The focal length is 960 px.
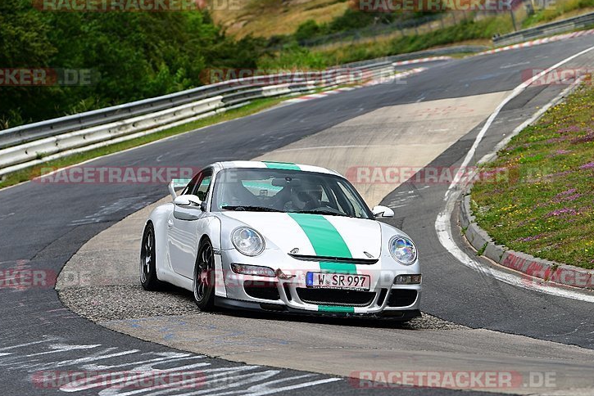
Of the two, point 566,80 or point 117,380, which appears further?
point 566,80

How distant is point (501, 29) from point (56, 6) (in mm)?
40875

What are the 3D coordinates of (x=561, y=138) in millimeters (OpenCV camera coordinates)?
(5076, -1139, 18341)

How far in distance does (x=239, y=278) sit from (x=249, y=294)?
16 cm

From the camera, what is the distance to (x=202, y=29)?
54.6 m

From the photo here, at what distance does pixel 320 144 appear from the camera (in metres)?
22.6

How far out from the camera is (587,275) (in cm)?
983

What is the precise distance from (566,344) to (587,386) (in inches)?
108

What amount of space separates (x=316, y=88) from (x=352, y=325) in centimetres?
3081

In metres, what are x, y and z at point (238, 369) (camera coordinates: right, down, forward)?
(-0.35, 1.02, 5.70)

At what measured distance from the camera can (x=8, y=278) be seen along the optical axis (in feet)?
34.6

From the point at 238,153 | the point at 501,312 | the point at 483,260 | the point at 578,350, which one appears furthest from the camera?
the point at 238,153

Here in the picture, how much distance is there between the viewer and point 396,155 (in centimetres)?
2053

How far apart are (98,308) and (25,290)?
1.60m

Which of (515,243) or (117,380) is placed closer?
(117,380)

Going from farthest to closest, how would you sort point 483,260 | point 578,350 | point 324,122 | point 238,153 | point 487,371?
point 324,122, point 238,153, point 483,260, point 578,350, point 487,371

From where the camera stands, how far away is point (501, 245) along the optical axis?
12.0m

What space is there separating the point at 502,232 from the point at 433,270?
155cm

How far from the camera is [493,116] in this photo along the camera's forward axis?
77.9 ft

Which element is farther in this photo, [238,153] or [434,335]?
[238,153]

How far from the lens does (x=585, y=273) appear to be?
9865 mm

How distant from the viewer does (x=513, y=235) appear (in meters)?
12.2

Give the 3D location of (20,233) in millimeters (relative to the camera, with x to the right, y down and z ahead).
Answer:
(-4060, 522, 14074)
